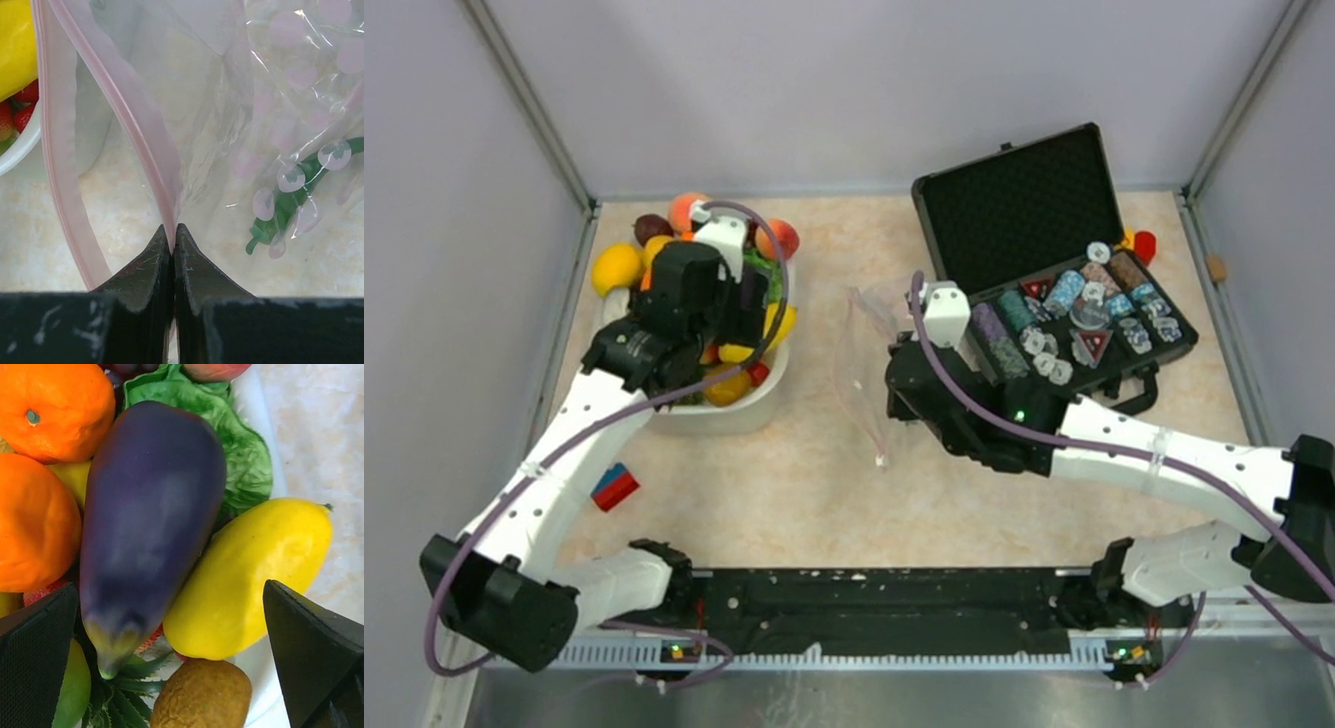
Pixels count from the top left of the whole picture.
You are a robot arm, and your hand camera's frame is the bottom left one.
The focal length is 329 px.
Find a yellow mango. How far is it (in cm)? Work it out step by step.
Pixel: (247, 576)
Edge pixels: (203, 658), (299, 499)
Size in the image = sqrt((299 - 203)**2 + (658 - 499)**2) = 186 px
Actual size ~ 10.5 cm
Depth = focal length * actual size / size in the image = 329 * 10.5 / 186 = 18.6 cm
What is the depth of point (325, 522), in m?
0.174
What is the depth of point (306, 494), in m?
0.365
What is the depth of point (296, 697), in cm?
10.9
